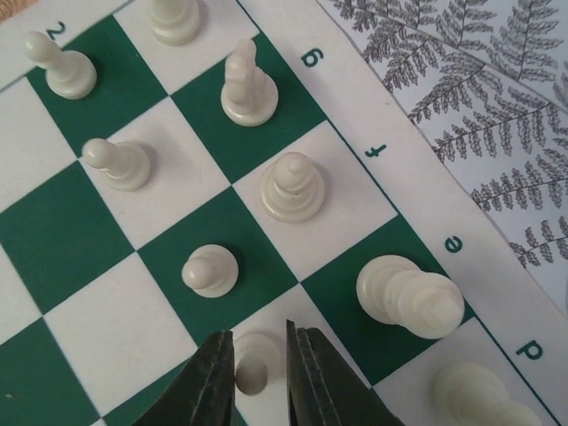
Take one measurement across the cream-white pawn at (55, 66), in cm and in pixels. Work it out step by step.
Real size ≈ 2.3 cm
Endpoints: (23, 50), (93, 86)
Size in pixels = sqrt((93 - 23)^2 + (86 - 50)^2) = 79 px
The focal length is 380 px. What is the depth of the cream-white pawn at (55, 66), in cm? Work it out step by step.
Depth = focal length * real size / size in pixels = 380 * 2.3 / 79 = 11.1 cm
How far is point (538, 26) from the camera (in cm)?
12.0
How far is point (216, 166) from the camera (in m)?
0.122
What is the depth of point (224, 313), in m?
0.117
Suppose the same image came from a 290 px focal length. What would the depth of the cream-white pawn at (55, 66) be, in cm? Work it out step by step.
Depth = focal length * real size / size in pixels = 290 * 2.3 / 79 = 8.4 cm
